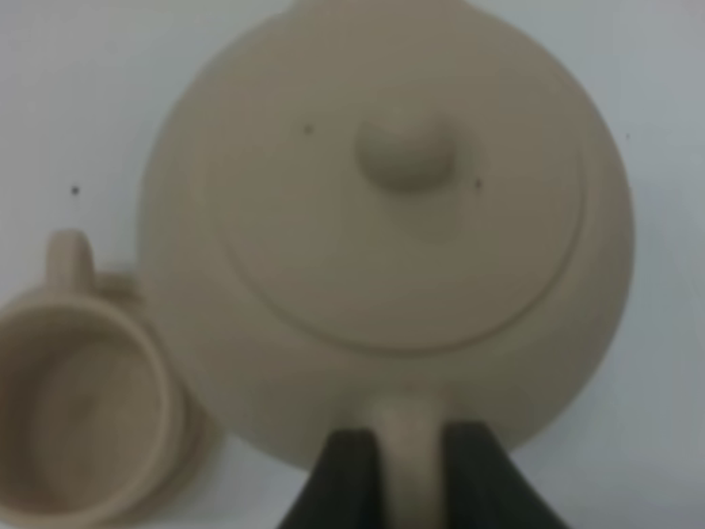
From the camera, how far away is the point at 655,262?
289mm

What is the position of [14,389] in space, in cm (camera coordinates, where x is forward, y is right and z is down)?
(22.3, -8.9, 3.3)

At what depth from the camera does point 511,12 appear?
0.31 metres

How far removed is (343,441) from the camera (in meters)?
0.11

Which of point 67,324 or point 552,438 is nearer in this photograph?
point 67,324

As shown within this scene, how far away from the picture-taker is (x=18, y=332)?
210 mm

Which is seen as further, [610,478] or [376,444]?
[610,478]

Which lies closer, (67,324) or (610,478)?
(67,324)

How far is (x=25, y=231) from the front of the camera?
25.9cm

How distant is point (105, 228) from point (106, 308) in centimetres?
5.8

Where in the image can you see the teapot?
[391,198]

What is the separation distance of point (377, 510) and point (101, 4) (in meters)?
0.23

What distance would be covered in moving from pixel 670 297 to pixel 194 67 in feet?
0.60

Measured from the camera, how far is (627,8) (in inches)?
12.46

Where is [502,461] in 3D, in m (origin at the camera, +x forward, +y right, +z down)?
(0.102, 0.018, 0.024)

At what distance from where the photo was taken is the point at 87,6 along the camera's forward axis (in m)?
0.28

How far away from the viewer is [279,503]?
0.25 m

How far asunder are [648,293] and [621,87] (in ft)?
0.26
